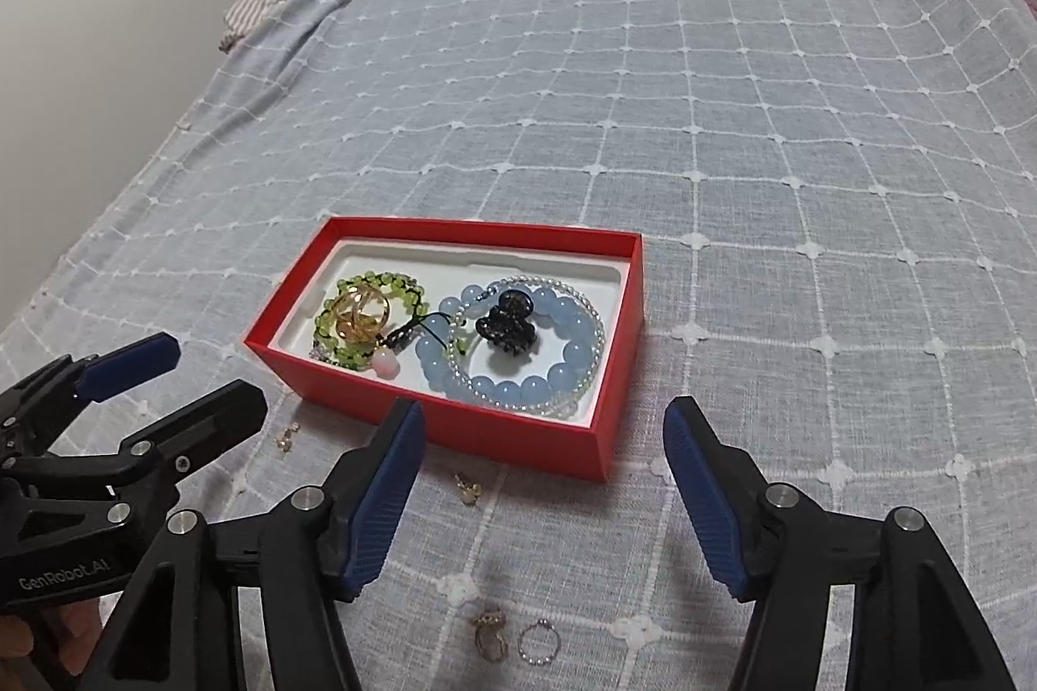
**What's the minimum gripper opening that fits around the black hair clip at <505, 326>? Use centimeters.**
around 2.2 cm

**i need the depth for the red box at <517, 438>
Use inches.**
around 6.5 in

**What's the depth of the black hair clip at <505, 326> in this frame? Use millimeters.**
around 195 mm

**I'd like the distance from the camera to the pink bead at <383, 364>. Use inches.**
around 7.7 in

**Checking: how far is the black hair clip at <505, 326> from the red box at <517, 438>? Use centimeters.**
around 5.0 cm

